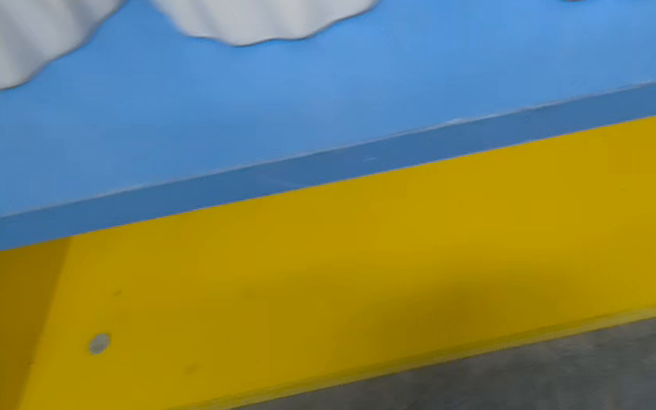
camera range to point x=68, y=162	15.3 centimeters.
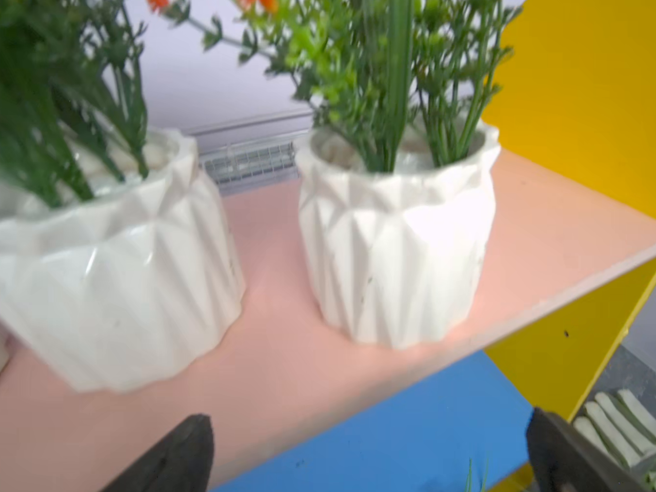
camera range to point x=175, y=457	8.4 centimeters.
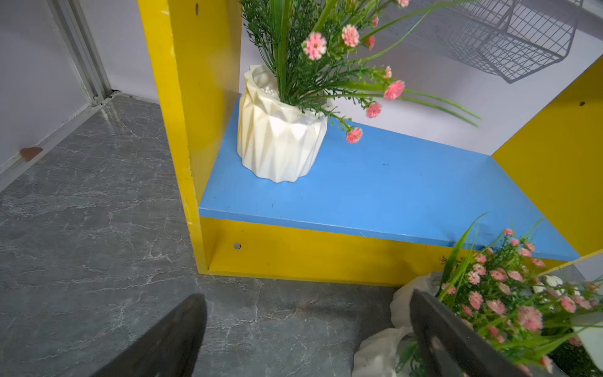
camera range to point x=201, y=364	22.9 centimeters.
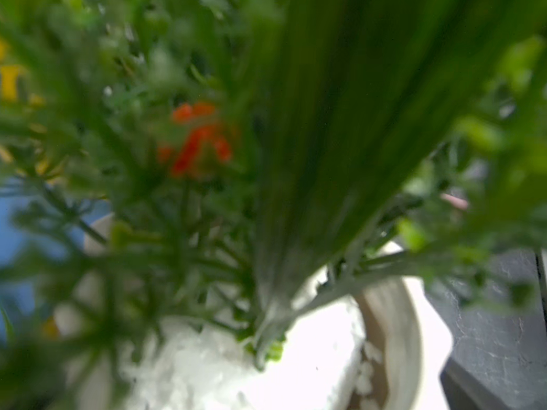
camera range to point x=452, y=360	9.2 centimeters.
